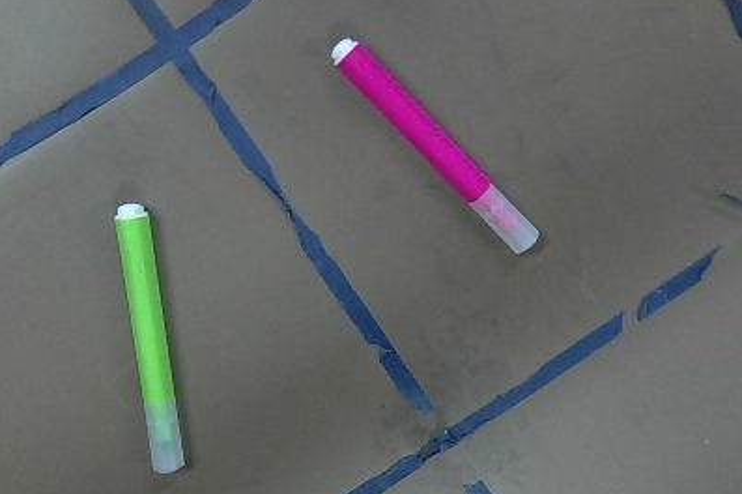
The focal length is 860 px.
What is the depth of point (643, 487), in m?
0.47
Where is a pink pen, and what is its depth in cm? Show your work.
Pixel: (354, 58)
Edges: (338, 42), (530, 247)
Span in pixels = √((530 − 338)² + (247 − 42)²) = 281 px
Actual span ≈ 13.5 cm
Depth = focal length × actual span / span in pixels = 860 × 13.5 / 281 = 41.3 cm
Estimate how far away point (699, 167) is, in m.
0.44
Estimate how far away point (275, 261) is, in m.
0.43
